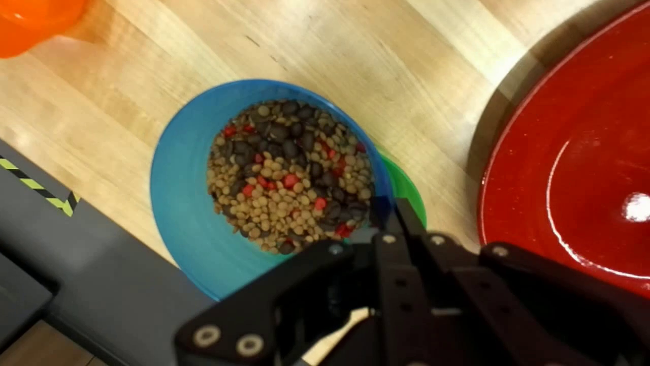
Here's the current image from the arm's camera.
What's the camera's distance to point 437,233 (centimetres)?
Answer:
13.0 centimetres
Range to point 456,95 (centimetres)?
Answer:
24.7 centimetres
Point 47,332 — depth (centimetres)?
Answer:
235.5 centimetres
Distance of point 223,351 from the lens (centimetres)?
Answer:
8.0 centimetres
